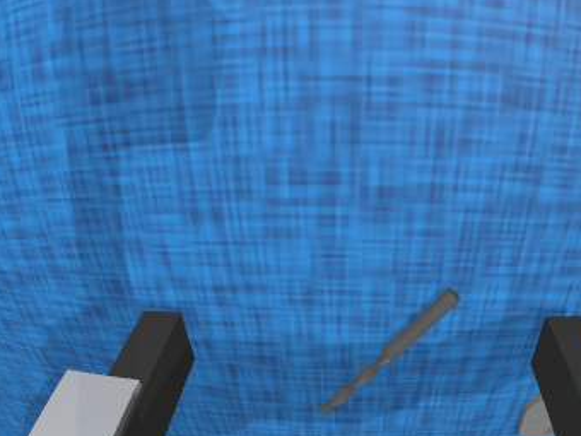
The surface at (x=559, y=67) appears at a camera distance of 8.0 centimeters.
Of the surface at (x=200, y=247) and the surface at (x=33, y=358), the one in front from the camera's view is the surface at (x=200, y=247).
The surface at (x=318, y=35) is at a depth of 8.6 centimeters.
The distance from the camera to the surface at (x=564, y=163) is 9.0 centimeters.
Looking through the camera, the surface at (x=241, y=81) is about 9.3 centimeters away.
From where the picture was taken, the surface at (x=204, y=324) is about 12.6 centimeters away.
